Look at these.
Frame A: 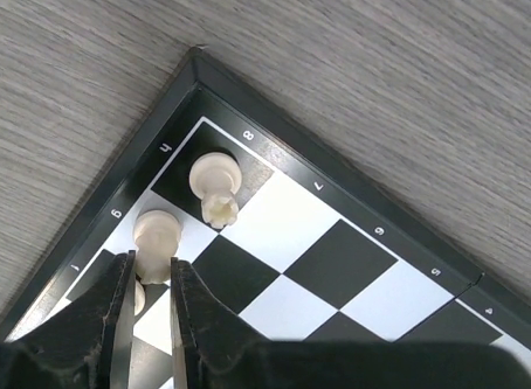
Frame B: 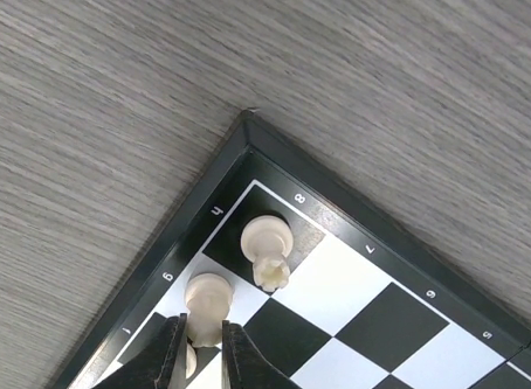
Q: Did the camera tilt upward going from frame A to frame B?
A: yes
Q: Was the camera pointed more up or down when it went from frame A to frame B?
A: up
